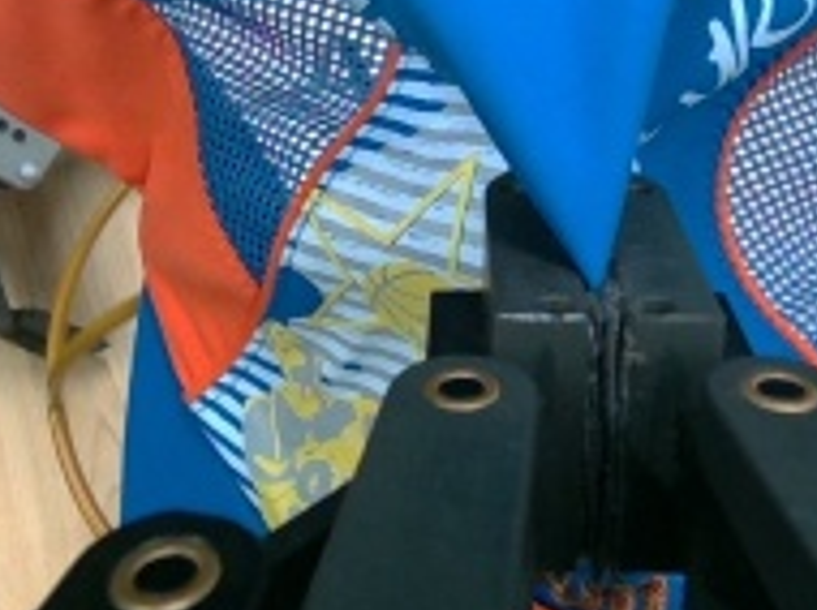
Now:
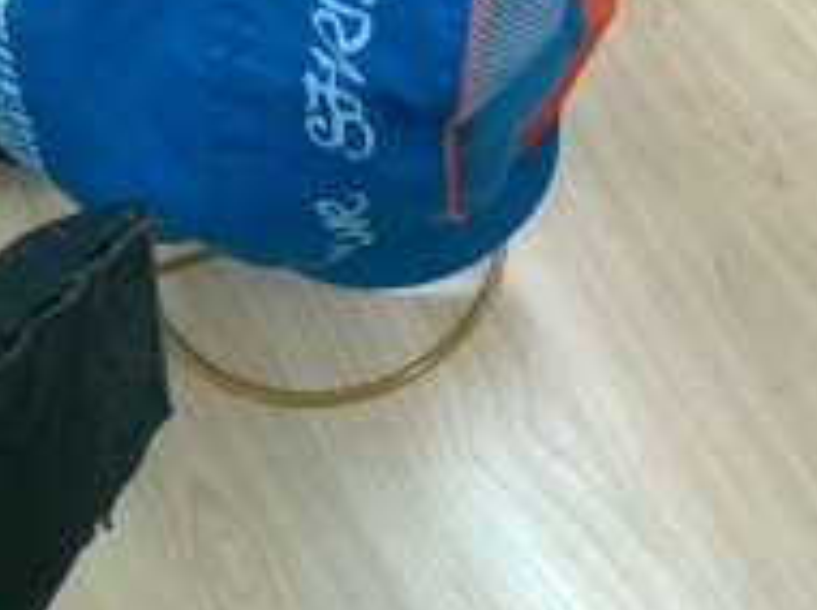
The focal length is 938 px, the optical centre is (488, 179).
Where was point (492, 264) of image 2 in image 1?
hidden
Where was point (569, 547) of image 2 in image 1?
out of view
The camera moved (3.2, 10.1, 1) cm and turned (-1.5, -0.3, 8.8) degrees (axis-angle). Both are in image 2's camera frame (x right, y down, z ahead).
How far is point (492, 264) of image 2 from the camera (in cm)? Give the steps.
Same point in image 1: hidden, so can't triangulate
Depth: about 39.2 cm
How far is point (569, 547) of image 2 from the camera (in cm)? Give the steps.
Same point in image 1: out of view, so can't triangulate
Depth: about 34.5 cm
